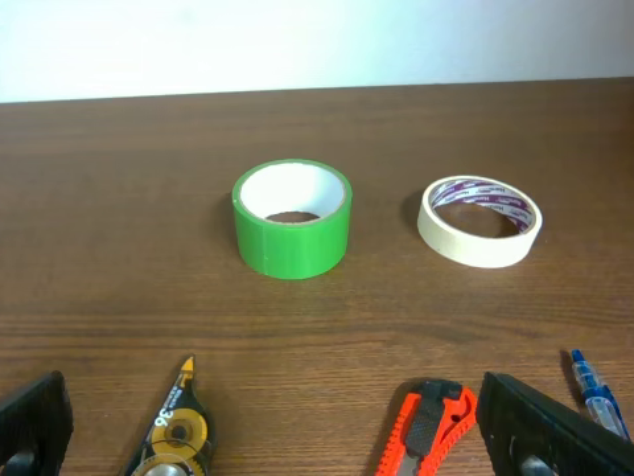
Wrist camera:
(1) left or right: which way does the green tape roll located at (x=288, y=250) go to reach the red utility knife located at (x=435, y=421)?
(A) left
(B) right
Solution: (B)
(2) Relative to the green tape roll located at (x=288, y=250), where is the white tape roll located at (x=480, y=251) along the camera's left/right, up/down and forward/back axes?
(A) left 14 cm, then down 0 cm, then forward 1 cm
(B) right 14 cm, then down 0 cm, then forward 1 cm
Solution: (B)
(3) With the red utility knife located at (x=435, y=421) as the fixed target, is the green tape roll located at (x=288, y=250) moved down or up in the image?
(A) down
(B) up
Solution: (A)
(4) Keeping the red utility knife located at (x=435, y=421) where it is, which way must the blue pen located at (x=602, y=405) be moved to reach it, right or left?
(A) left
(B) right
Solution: (A)
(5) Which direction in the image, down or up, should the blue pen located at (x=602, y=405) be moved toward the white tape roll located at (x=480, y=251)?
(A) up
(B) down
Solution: (A)
